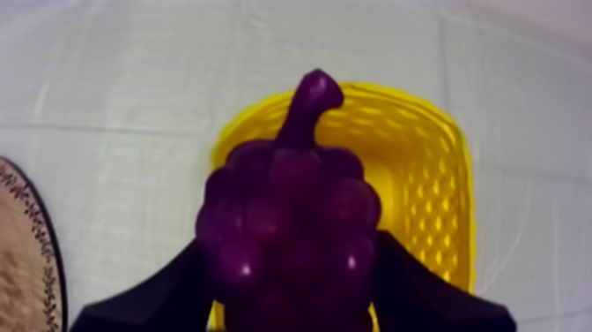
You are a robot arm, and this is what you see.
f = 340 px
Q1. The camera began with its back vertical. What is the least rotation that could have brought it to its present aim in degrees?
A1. 81

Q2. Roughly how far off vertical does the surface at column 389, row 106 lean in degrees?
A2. 12

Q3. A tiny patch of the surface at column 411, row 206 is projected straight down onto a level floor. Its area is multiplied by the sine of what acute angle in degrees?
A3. 14

